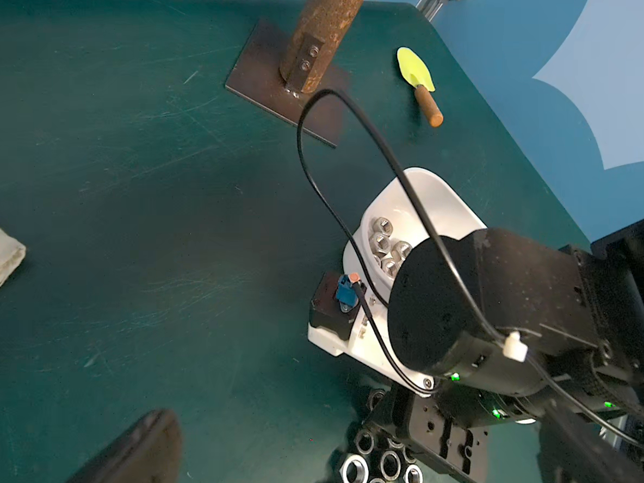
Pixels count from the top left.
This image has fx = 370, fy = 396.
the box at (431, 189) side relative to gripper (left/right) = right
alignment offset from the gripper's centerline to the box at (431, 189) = right: 8.3 cm, then down: 9.2 cm
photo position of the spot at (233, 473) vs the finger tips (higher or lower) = lower
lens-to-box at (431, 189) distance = 42.1 cm
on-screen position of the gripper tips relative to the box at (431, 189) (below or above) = below
